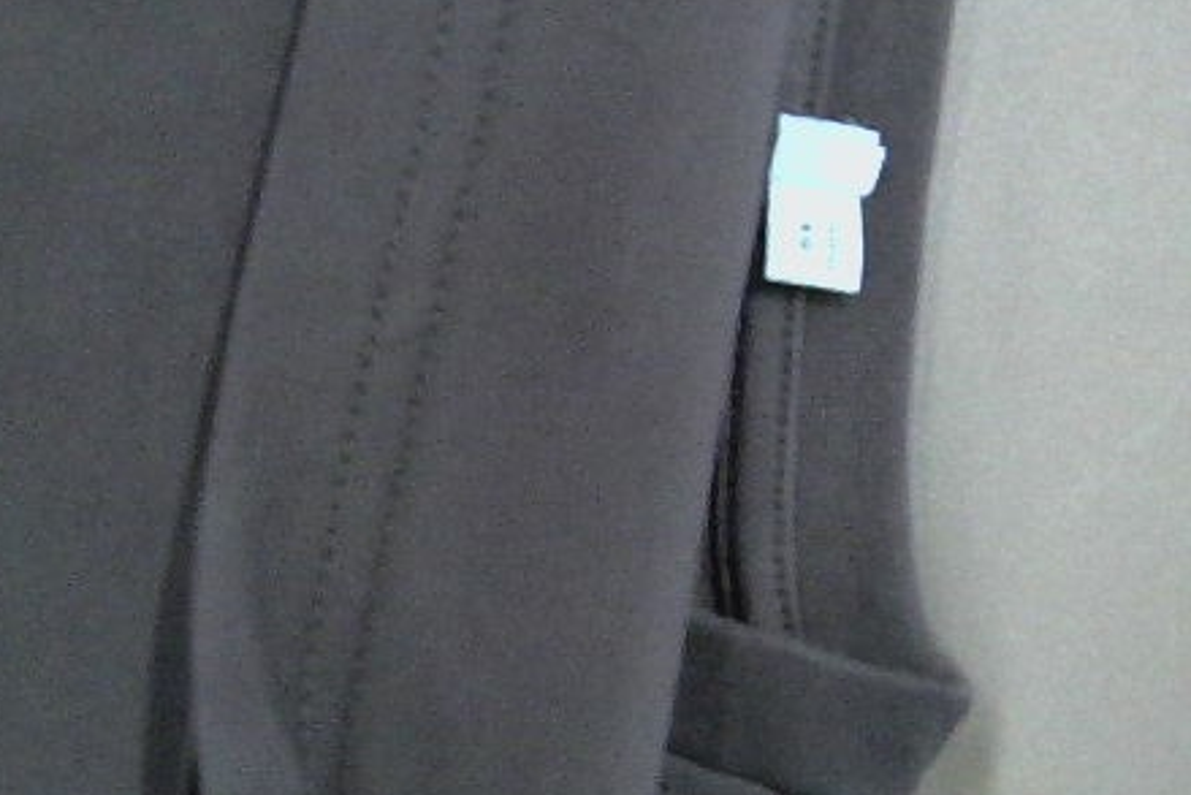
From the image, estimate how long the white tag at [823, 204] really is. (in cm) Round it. 2 cm
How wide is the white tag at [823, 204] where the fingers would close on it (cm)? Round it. 1 cm
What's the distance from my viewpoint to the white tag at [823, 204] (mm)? 141 mm
